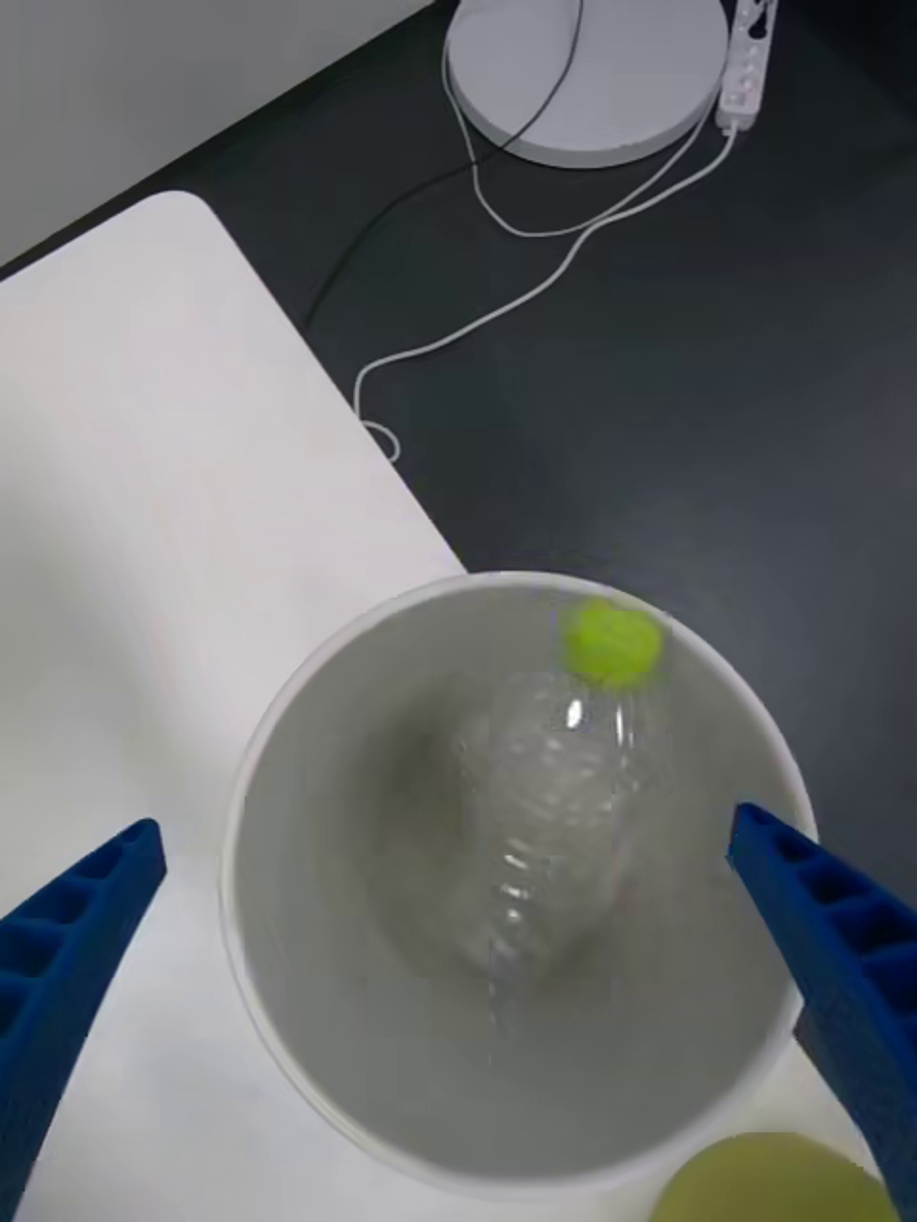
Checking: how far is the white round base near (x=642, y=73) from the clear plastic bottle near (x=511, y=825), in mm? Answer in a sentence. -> The white round base near (x=642, y=73) and the clear plastic bottle near (x=511, y=825) are 1691 millimetres apart.
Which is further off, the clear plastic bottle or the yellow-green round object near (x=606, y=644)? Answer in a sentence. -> Comparing the yellow-green round object near (x=606, y=644) and the clear plastic bottle, the more distant object is the clear plastic bottle.
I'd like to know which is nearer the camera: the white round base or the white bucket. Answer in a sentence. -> Comparing the white round base and the white bucket, the smaller distance from the camera belongs to the white bucket.
